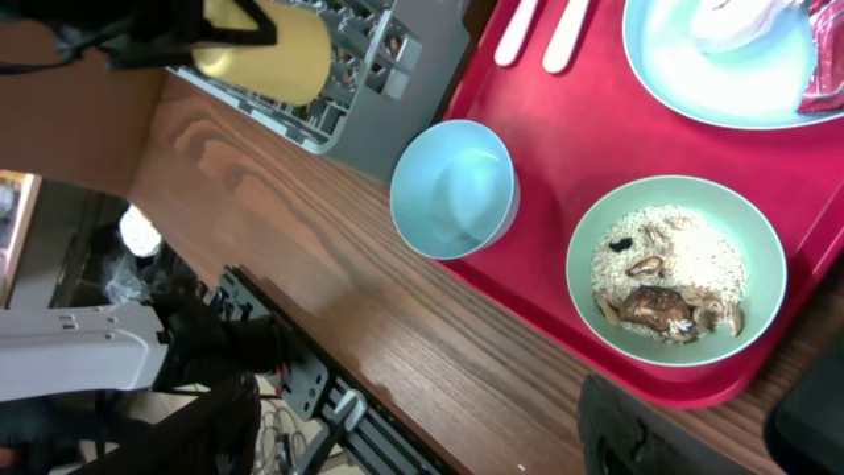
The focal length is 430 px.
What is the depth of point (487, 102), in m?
0.40
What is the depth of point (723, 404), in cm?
27.8
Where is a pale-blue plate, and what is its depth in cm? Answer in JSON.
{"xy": [733, 90], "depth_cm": 29.1}
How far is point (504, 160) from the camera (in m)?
0.35
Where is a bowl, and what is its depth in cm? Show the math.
Position in the image: (690, 191)
Edge pixels: (676, 176), (676, 366)
Size in the image = 366 - 176 = 190 px
True size ≈ 12.1 cm
Depth = focal length × true size / size in the image = 430 × 12.1 / 190 = 27.4 cm
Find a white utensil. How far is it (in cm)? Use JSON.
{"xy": [508, 48], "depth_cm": 38.7}
